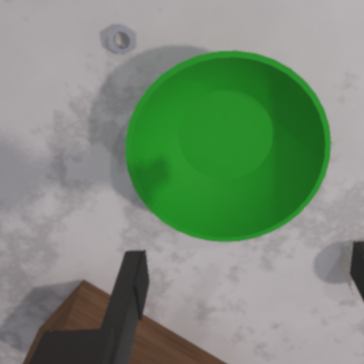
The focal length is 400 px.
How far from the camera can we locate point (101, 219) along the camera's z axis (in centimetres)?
25.4

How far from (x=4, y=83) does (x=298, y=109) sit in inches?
6.14

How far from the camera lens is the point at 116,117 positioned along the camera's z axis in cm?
22.4

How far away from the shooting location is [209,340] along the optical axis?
29.7 cm

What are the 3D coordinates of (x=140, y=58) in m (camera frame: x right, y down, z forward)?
(-0.022, -0.065, 0.209)

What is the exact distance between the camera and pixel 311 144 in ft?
0.666

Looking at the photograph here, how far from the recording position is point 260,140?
22.2 cm

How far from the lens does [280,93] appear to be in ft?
0.655

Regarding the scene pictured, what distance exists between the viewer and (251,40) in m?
0.202

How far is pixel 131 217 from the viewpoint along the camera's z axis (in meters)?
0.253

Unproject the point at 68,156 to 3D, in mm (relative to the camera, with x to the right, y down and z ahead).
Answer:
(-64, -15, 236)

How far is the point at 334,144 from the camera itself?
0.225 metres

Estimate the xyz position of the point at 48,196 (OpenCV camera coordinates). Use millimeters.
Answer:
(-79, 8, 248)
